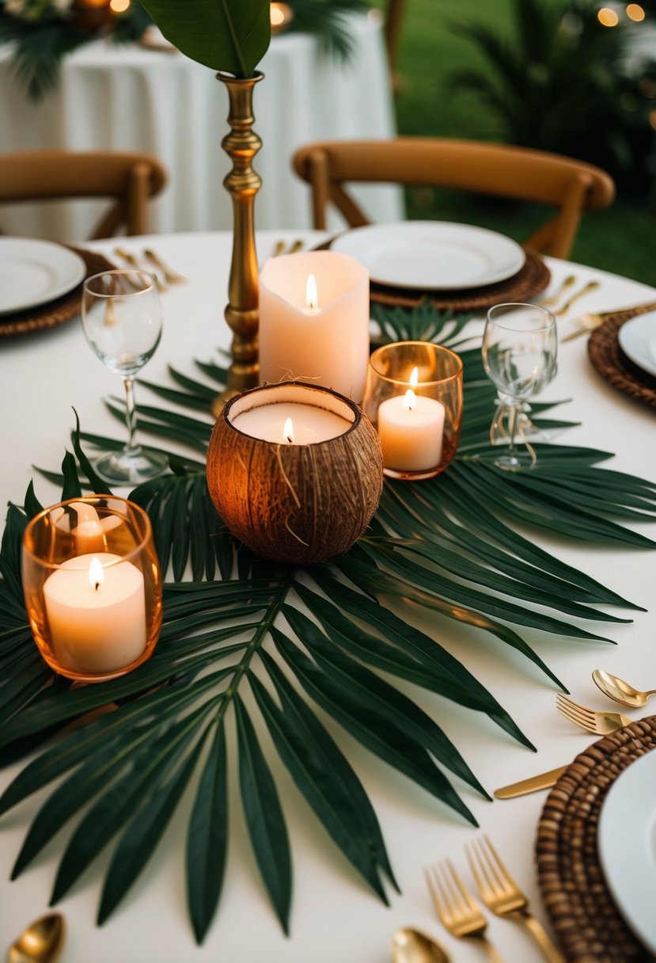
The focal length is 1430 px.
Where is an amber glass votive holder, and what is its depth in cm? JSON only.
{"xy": [93, 588], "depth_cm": 96.5}
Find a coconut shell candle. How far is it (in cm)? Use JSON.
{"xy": [295, 471], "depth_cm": 101.7}
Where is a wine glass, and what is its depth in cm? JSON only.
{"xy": [124, 355], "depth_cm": 121.8}
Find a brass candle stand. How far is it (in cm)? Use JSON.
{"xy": [240, 240], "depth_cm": 122.2}
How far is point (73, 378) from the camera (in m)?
1.36
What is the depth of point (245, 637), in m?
1.04
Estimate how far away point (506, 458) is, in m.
1.24
